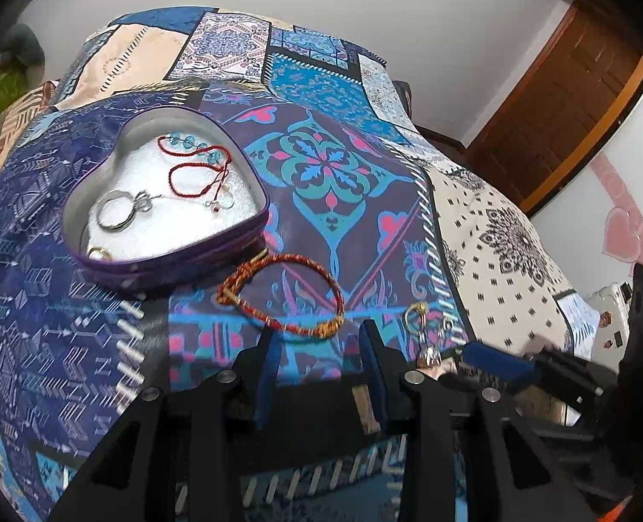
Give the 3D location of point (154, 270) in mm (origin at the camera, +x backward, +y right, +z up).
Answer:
(-88, -66, -4)

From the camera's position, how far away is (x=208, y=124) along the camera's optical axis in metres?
0.120

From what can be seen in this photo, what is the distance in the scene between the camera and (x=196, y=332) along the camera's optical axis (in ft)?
0.340

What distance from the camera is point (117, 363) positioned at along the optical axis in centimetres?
8.0

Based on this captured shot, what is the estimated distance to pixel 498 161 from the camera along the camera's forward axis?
4.929 feet

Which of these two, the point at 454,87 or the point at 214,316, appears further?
the point at 454,87

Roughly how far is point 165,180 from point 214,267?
5.1cm

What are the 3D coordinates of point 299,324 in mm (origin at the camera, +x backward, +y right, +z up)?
(-131, -11, -33)

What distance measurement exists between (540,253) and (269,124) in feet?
1.021

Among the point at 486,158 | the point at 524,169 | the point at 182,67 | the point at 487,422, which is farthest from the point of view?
the point at 486,158

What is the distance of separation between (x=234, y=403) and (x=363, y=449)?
0.077 meters

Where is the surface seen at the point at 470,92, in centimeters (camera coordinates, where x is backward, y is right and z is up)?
(-137.8, 108.6, 122.7)

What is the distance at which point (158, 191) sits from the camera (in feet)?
0.342

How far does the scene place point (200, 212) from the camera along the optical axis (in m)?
0.109

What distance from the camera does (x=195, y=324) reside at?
106 mm

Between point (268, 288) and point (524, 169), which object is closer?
point (268, 288)

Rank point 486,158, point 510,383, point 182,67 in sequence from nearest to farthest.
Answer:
point 510,383, point 182,67, point 486,158

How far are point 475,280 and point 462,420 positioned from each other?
0.166 m

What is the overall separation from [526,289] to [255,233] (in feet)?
0.731

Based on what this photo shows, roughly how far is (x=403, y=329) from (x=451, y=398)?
0.089 meters

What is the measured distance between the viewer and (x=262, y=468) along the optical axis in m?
0.083

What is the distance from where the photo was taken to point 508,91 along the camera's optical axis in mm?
1257

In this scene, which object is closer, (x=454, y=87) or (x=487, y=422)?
(x=487, y=422)
